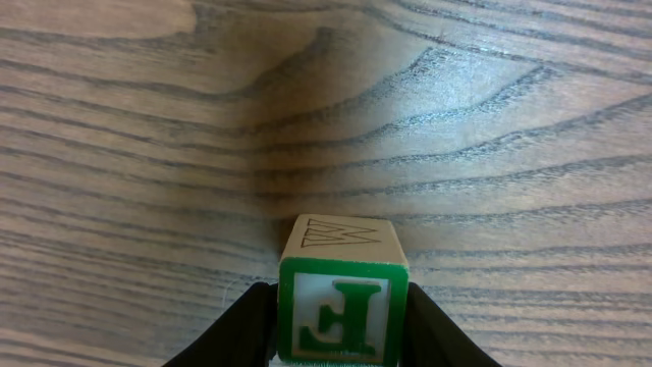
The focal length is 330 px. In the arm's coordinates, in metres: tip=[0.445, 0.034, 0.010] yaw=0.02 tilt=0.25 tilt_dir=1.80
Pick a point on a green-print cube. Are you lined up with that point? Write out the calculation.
Green-print cube: pixel (344, 270)
Where the gripper would land: (323, 301)
Gap right in the image ≈ 0.006 m
Gap up in the image ≈ 0.017 m
Image right, in the arm's axes = (cos(yaw), sin(yaw)) = (cos(0.02), sin(0.02)) = (1.000, 0.020)
Image up, in the arm's axes = (-sin(yaw), cos(yaw)) = (-0.020, 1.000)
Move = gap right × image right + gap up × image up = 0.006 × (1.000, 0.020) + 0.017 × (-0.020, 1.000) = (0.006, 0.017) m
Goal = tip + move = (0.445, 0.034) + (0.006, 0.017) = (0.451, 0.051) m
Distance to move = √(0.006² + 0.017²) = 0.018 m
Lined up (within 0.02 m)? 0.018 < 0.02, so yes
